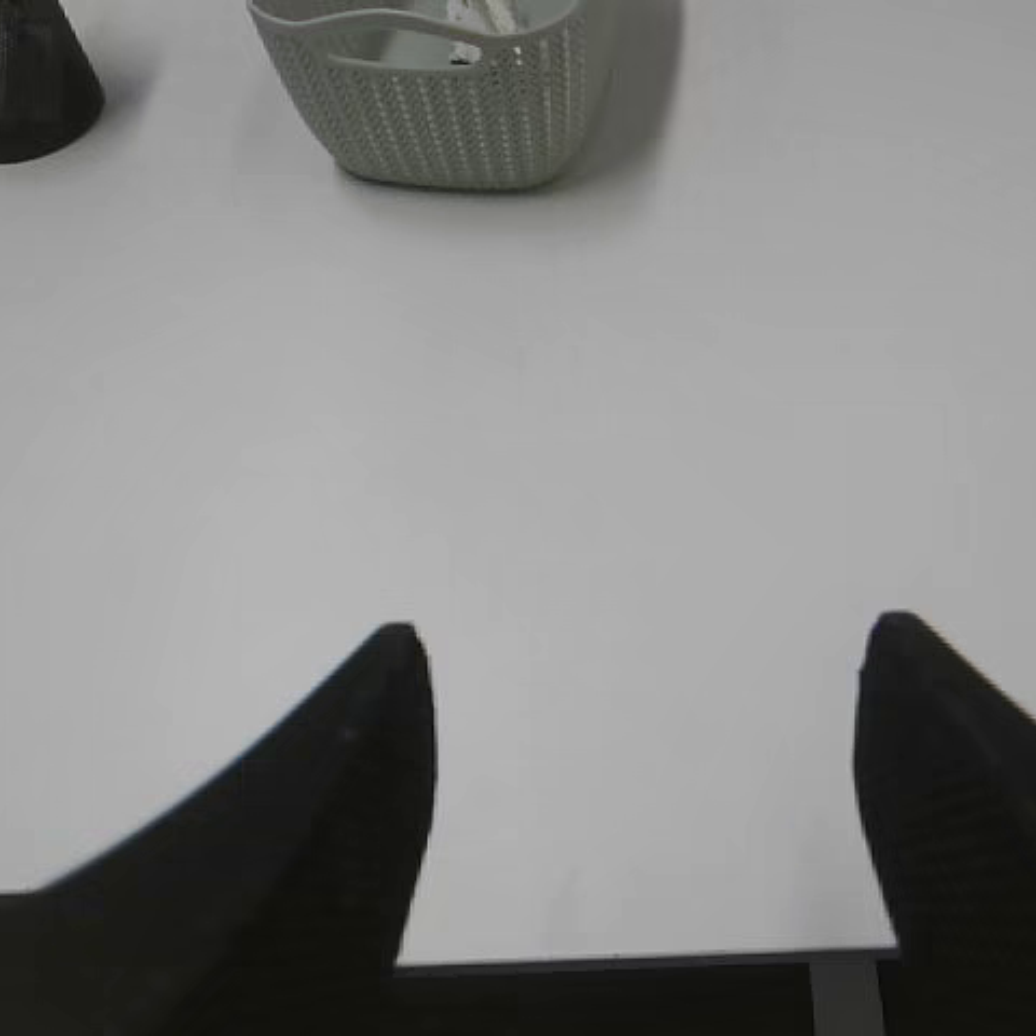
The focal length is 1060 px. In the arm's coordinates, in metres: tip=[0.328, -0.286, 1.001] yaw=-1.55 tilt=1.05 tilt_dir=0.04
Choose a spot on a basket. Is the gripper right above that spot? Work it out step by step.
Basket: at (443, 98)
Where the gripper would land: (678, 1024)
Offset right in the image: about -0.084 m
Offset up in the image: about 0.340 m
Image right, in the arm's axes = (cos(yaw), sin(yaw)) = (cos(-1.55), sin(-1.55)) = (0.021, -1.000)
Image up, in the arm's axes = (-sin(yaw), cos(yaw)) = (1.000, 0.021)
Move = offset right * image right + offset up * image up = -0.084 * (0.021, -1.000) + 0.340 * (1.000, 0.021) = (0.338, 0.091) m
Goal = tip + move = (0.328, -0.286) + (0.338, 0.091) = (0.666, -0.195) m
Length of the move = sqrt(0.338^2 + 0.091^2) = 0.350 m
Lined up (within 0.02 m)? 0.350 >= 0.02, so no
